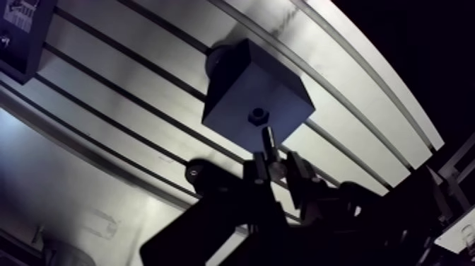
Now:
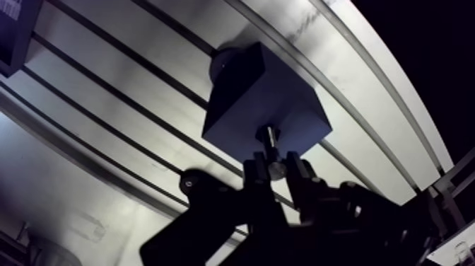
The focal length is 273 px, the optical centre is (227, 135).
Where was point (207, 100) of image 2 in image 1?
[205, 94]
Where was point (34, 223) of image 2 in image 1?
[48, 225]
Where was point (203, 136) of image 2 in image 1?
[202, 124]
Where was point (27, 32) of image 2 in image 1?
[39, 43]
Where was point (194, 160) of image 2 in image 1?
[197, 150]
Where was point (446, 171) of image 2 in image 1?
[437, 149]
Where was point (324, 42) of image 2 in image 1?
[304, 34]
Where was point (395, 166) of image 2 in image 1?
[385, 146]
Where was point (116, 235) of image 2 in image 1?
[128, 230]
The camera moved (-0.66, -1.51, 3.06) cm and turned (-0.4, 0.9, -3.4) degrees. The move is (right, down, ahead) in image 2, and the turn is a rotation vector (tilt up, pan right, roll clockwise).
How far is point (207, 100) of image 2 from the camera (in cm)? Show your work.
In image 1: (205, 94)
Lens distortion: small
With the camera's turn undone = (205, 94) rotated by (0.4, -0.9, 3.4) degrees = (203, 91)
Disparity in y = 91 − 100 = -9 px, too small to triangulate
Estimated depth ≈ 27.3 cm
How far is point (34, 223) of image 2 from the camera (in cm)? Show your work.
In image 1: (48, 225)
Lens distortion: too large to triangulate
Estimated depth ≈ 44.5 cm
